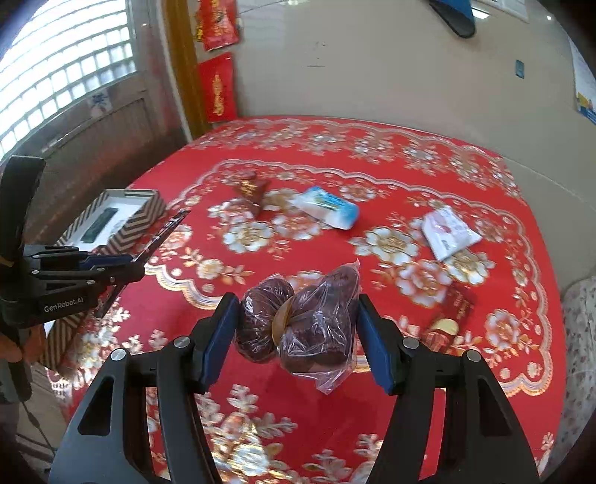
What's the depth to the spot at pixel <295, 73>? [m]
Approx. 0.527 m
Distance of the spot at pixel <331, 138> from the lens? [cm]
Approx. 45.7 cm
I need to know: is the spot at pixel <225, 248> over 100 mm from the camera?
Yes
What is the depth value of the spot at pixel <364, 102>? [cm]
Approx. 51.2 cm
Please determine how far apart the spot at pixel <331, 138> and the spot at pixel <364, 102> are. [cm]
Approx. 19.2 cm
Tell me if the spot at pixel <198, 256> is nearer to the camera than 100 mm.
No
